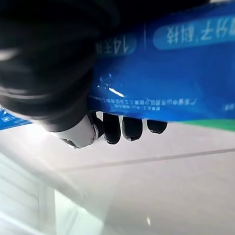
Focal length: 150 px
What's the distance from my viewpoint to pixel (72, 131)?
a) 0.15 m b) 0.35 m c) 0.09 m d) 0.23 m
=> c
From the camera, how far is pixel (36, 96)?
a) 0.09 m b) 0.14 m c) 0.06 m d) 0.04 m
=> c
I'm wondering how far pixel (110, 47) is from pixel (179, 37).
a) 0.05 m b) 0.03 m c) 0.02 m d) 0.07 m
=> b
